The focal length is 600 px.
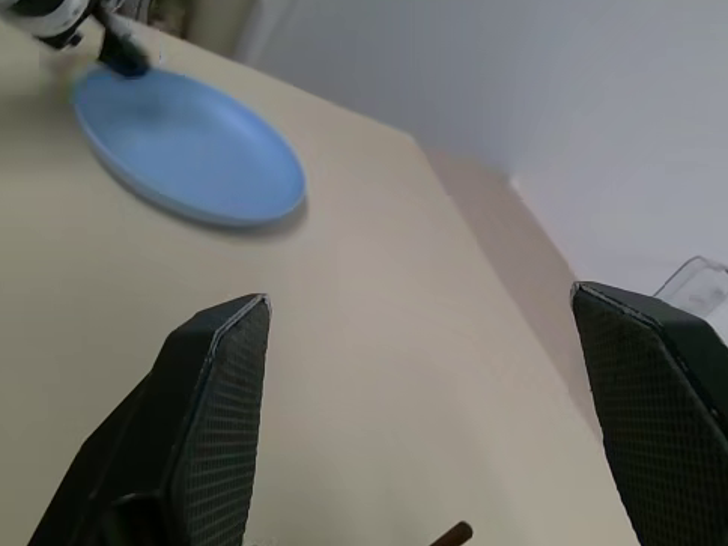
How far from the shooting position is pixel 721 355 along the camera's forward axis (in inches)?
2.74

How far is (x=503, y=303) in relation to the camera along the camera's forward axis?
61.4cm

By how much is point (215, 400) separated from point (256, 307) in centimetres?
2.3

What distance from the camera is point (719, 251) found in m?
0.660

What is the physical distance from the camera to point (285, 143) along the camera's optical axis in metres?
0.576

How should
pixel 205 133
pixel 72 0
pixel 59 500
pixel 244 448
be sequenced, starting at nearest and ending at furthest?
pixel 59 500, pixel 244 448, pixel 72 0, pixel 205 133

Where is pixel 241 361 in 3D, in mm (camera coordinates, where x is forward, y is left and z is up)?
(83, 17, -12)

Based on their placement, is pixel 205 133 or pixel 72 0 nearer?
pixel 72 0

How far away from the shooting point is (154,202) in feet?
1.403

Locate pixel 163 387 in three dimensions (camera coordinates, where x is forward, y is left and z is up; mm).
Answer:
(69, 23, -13)

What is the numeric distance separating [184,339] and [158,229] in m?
0.356

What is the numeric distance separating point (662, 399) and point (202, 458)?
5.5 centimetres

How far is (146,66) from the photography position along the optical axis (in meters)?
0.479

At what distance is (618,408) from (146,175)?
40.2 cm

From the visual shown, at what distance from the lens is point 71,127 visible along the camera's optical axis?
1.431ft

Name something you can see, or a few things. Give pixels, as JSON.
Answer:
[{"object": "blue plate", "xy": [188, 148]}]

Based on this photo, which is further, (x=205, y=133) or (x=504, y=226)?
(x=504, y=226)

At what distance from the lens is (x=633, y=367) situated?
0.261 ft
